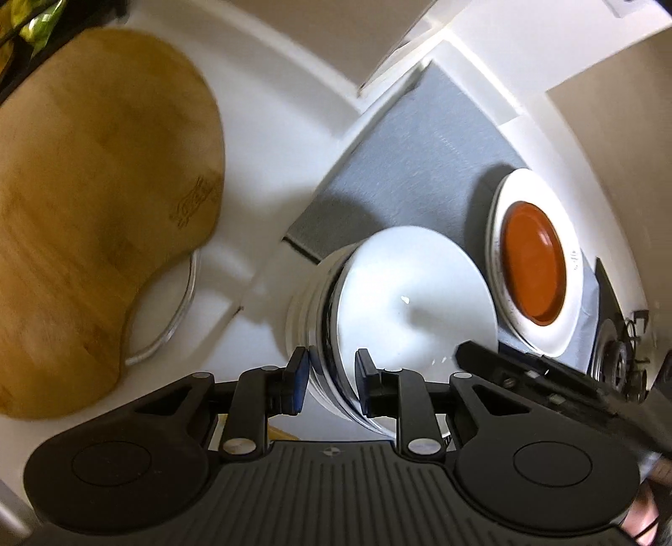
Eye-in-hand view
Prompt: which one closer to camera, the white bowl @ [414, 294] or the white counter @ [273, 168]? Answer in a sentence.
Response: Of the white bowl @ [414, 294] and the white counter @ [273, 168], nearest the camera position is the white bowl.

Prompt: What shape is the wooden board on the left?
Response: It is a rounded board with smooth, curved edges.

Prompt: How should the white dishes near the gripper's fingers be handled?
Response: Grip the rim gently and keep them steady

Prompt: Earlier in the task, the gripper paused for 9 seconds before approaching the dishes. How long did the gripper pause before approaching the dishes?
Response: 9 seconds

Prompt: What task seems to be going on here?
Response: Handling or stacking dishes

